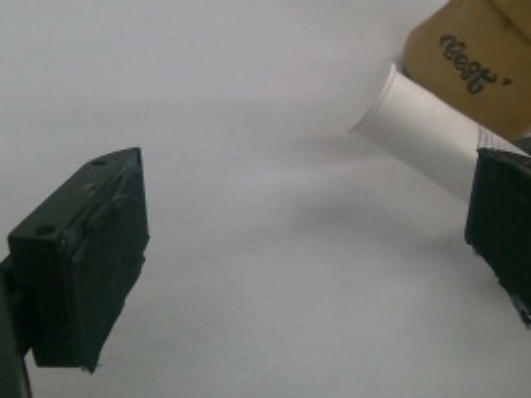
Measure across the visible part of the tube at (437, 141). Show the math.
Physical span ~ 2.0 cm
Edges: (420, 168), (456, 112)
Apparent span = sqrt((456 - 420)**2 + (168 - 112)**2) = 67 px
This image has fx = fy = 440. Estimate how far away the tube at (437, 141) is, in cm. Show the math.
Distance from the camera = focal length * physical span / apparent span = 440 * 2.0 / 67 = 13.1 cm
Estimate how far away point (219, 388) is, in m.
0.127
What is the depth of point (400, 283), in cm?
16.5
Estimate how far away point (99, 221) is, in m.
0.073
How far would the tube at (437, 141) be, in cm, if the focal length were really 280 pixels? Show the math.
Distance from the camera = focal length * physical span / apparent span = 280 * 2.0 / 67 = 8.4 cm
